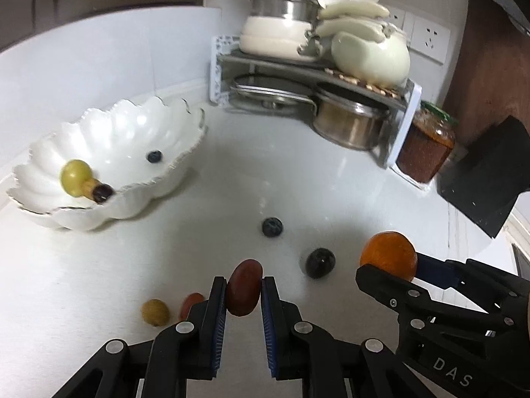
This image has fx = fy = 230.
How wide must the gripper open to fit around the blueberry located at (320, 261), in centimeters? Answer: approx. 3.1cm
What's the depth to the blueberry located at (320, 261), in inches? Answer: approx. 7.9in
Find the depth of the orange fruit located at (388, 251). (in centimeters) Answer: approx. 13.1cm
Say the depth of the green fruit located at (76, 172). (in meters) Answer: approx. 0.233m
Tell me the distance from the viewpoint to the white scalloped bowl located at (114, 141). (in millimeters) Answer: approx. 341mm
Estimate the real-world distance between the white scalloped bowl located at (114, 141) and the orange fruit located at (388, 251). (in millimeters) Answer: approx. 413mm
